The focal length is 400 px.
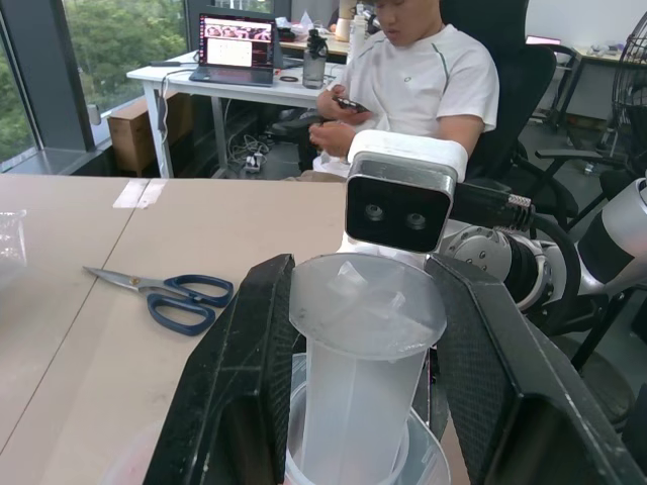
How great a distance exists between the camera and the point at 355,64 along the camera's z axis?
1.18 meters

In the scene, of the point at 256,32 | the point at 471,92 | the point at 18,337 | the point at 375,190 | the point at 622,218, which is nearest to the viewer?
the point at 375,190

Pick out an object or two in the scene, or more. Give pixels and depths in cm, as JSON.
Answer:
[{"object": "white plunger", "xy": [359, 353], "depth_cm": 8.8}, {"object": "seated person", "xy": [405, 81], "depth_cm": 103.7}]

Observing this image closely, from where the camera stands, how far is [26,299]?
1.264 feet

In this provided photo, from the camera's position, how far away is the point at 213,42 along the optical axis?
1513 millimetres

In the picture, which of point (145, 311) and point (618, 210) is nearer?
point (618, 210)

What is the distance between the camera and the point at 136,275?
432 mm

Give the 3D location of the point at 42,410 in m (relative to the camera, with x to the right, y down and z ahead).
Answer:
(-0.212, 0.126, 0.294)

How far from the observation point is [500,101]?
1.01 metres

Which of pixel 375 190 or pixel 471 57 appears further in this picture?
pixel 471 57

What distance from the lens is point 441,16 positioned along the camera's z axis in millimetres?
1015

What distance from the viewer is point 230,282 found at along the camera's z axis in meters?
0.43

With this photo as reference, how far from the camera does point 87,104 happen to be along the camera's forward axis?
1.46m

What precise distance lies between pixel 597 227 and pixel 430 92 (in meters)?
0.80

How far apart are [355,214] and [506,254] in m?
0.16

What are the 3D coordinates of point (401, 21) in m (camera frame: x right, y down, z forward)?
(0.186, -0.547, 0.976)

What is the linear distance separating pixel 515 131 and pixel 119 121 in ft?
4.38

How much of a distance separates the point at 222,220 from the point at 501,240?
37.9 centimetres
